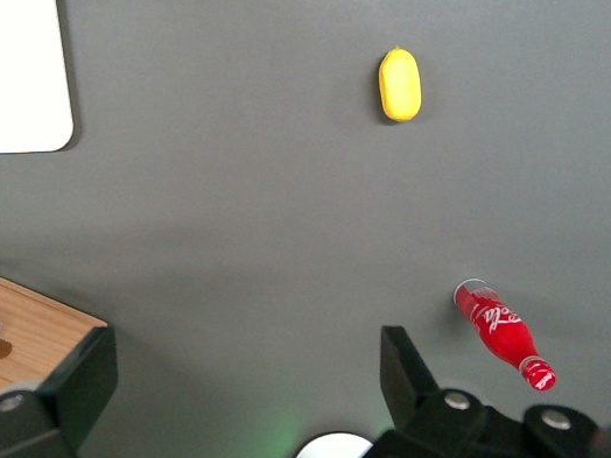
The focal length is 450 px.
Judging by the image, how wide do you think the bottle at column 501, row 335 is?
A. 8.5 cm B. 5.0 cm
B
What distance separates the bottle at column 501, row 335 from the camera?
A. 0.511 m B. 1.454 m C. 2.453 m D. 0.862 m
A
